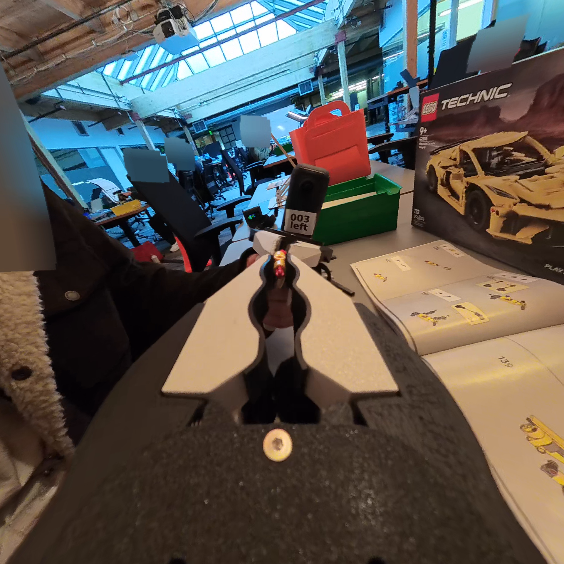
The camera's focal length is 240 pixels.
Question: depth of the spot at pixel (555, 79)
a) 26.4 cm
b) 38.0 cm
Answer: a) 26.4 cm

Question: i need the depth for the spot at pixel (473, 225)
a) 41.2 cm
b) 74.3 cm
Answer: a) 41.2 cm

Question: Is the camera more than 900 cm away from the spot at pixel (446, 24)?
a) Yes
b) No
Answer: b) No

